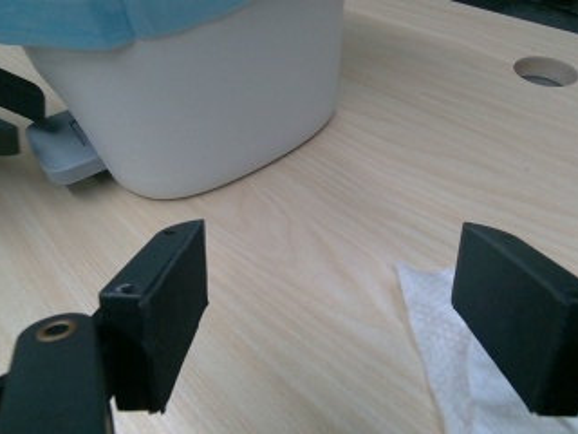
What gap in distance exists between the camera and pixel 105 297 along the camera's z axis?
0.216 ft

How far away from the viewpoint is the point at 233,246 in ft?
0.74

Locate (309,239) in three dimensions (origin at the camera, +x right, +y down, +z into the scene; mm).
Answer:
(12, 13, 225)

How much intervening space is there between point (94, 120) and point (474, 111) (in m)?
0.26

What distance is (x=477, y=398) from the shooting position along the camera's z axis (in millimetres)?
164

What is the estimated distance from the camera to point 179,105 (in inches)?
7.92

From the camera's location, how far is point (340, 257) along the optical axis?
8.48 inches

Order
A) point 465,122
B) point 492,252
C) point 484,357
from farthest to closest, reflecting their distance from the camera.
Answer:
point 465,122, point 484,357, point 492,252

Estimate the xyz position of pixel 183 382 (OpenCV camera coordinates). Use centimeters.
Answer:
(-4.7, 7.4, 17.6)

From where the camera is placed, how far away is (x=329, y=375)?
174 millimetres

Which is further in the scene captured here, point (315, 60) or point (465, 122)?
point (465, 122)

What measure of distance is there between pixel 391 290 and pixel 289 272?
53 mm

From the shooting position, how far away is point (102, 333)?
6.7cm

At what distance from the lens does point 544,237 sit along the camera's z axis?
21.6cm

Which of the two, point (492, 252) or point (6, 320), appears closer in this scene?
point (492, 252)

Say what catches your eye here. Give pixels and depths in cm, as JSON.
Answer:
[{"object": "flat white tissue", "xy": [452, 360], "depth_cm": 17.5}, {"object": "pedal", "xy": [64, 154], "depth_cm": 24.3}]

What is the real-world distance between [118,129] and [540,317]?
202mm

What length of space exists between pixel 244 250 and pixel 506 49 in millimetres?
312
